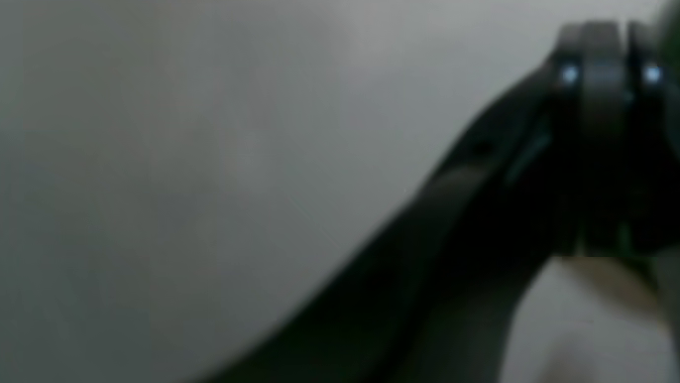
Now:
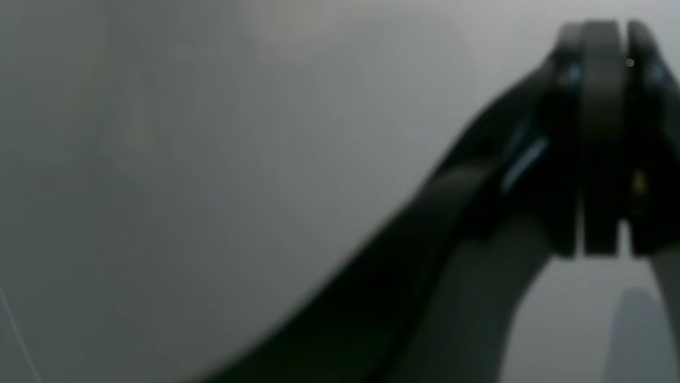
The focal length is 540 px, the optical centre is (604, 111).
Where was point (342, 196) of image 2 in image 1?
[337, 243]
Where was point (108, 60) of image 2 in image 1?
[129, 150]
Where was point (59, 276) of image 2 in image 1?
[125, 350]
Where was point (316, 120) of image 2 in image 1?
[304, 175]
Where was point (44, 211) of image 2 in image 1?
[103, 294]
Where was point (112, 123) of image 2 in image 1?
[141, 207]
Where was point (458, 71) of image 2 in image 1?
[420, 104]
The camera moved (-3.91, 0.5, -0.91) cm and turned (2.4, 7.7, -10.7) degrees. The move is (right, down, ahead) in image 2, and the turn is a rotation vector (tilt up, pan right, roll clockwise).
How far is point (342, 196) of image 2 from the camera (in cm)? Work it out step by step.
In image 1: (337, 243)
Lens distortion: small
Corrected for the turn = (337, 243) rotated by (-2.4, -7.7, 10.7) degrees = (212, 215)
Disparity in x = 212 - 342 = -130 px
Pixels from centre = 212 - 604 = -392 px
Depth = (focal length * move right - pixels from centre * move ahead) / disparity = (540 * (-3.91) - (-392) * (-0.91)) / (-130) = (-2111.4 - 356.72) / (-130) = -2468.12 / (-130) = 19.0 cm
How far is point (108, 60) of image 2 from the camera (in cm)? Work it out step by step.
In image 1: (129, 150)
Lens distortion: too large to triangulate
Estimated depth ≈ 20.8 cm
